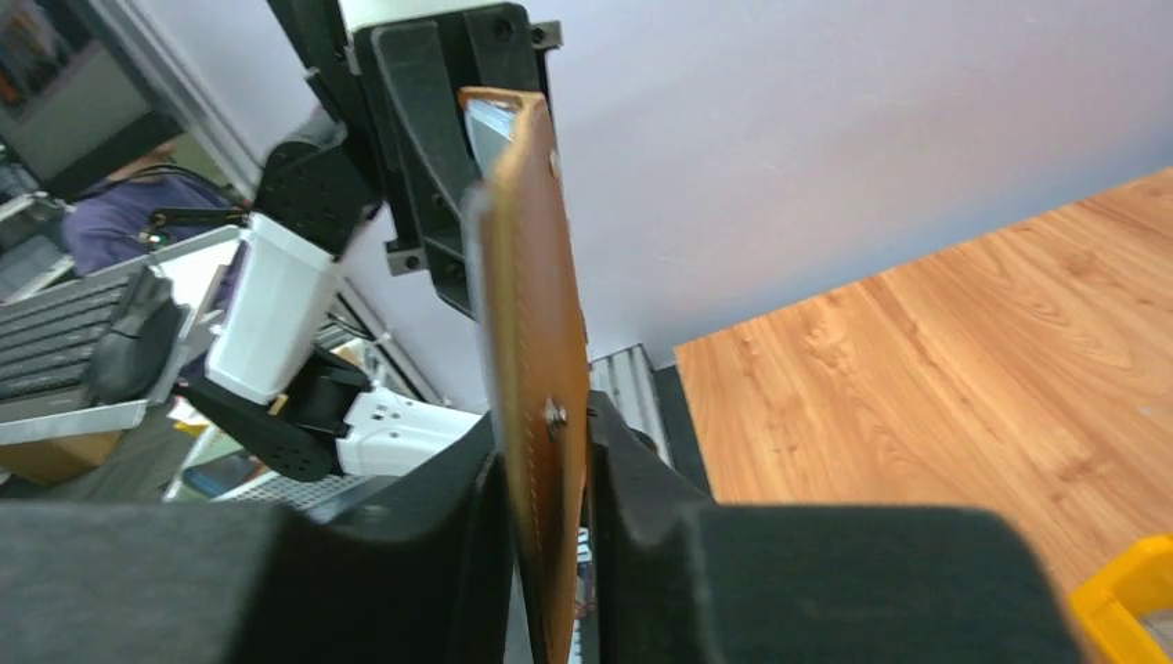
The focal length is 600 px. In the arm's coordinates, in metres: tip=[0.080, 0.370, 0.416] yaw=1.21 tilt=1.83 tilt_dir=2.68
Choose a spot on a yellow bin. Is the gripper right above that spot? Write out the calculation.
Yellow bin: at (1126, 594)
Spot straight below the gripper: below the image
Error right in the image ~ 0.225 m
Error up in the image ~ 0.101 m
Image right, in the arm's axes = (cos(yaw), sin(yaw)) = (cos(1.21), sin(1.21)) = (0.353, 0.936)
Image up, in the arm's axes = (-sin(yaw), cos(yaw)) = (-0.936, 0.353)
Move = error right * image right + error up * image up = 0.225 * (0.353, 0.936) + 0.101 * (-0.936, 0.353) = (-0.015, 0.246) m
Target = tip + move = (0.080, 0.370) + (-0.015, 0.246) = (0.065, 0.616) m
Distance to move = sqrt((-0.015)**2 + 0.246**2) = 0.246 m
Lined up (within 0.02 m)? 0.246 >= 0.02, so no
